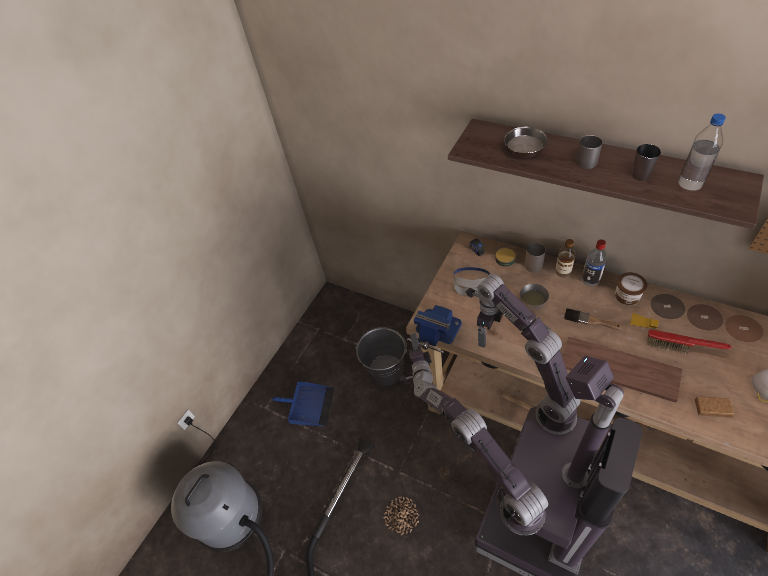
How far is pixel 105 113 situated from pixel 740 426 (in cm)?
247.6

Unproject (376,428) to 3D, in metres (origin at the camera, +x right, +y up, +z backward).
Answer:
(-0.042, -0.783, -2.962)

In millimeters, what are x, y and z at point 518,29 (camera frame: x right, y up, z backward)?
(439, 844, -1734)

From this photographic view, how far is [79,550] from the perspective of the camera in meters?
2.362

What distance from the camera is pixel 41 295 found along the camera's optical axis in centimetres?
183.8

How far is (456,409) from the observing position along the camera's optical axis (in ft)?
5.770

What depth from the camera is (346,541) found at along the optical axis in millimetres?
2620

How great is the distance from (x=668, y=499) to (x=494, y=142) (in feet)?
6.315

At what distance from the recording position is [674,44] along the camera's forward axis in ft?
5.094

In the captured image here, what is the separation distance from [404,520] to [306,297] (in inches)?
59.45

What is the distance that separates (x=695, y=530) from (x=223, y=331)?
8.158 ft

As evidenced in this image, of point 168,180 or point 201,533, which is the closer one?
point 168,180

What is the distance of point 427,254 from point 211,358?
1.271 metres

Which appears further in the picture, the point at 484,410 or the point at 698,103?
the point at 484,410

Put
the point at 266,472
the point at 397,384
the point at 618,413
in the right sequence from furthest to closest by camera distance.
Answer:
the point at 397,384
the point at 266,472
the point at 618,413

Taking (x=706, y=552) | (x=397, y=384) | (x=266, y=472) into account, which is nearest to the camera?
(x=706, y=552)

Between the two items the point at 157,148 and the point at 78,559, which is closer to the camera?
the point at 157,148

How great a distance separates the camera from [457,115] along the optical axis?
2.104 m

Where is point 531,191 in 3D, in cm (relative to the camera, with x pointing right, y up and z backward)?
(61.5, 40.3, -221.7)

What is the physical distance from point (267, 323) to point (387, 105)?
152.4cm

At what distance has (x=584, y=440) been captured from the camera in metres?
1.559

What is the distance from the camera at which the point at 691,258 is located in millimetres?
2092

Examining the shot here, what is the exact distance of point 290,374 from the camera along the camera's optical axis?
10.638 feet
